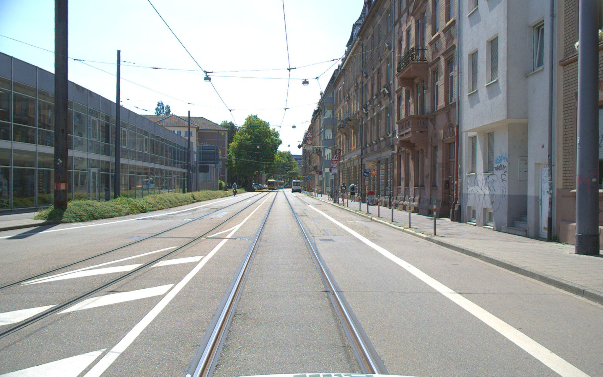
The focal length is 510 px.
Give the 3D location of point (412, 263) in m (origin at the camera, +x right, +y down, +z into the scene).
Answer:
(2.17, 1.52, 10.40)

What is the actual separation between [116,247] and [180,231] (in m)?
4.47

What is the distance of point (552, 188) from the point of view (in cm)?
1388

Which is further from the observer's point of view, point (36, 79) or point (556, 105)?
point (36, 79)

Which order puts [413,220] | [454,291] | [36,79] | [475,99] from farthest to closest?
1. [36,79]
2. [413,220]
3. [475,99]
4. [454,291]

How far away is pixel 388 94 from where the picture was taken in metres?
35.0

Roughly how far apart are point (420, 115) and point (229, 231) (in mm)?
13449

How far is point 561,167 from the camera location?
539 inches

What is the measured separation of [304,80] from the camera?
123 ft

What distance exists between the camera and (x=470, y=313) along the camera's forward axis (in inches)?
247

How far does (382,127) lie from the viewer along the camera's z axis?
37.4 metres

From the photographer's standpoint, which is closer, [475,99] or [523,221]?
[523,221]

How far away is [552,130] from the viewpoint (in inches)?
549

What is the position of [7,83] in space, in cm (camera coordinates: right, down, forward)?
(-1466, -476, 2490)

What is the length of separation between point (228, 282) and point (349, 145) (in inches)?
1890

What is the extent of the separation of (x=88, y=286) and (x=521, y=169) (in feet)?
46.0

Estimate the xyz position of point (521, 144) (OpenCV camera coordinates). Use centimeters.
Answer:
(712, -129, 1676)

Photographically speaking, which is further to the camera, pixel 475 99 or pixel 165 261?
pixel 475 99

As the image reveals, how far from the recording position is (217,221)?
21.3m

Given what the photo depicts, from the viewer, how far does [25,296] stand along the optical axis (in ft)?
22.1

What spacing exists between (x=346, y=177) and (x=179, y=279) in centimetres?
4973

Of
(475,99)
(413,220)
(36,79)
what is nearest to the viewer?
(475,99)

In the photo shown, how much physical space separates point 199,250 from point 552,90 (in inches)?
405
